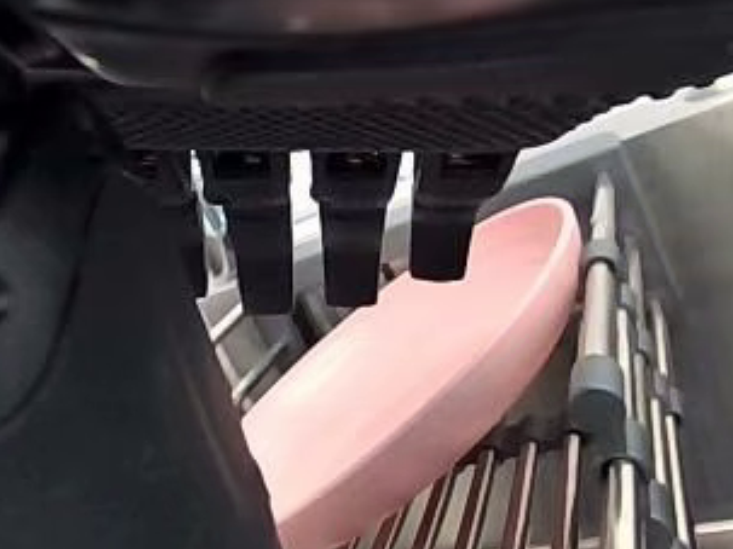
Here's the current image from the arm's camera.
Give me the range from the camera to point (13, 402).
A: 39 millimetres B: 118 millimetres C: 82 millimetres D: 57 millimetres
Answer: D
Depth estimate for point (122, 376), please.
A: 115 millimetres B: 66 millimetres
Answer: B
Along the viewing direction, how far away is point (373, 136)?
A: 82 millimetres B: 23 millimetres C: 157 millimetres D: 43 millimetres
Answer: A
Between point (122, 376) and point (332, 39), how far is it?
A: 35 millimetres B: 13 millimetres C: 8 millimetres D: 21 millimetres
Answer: A
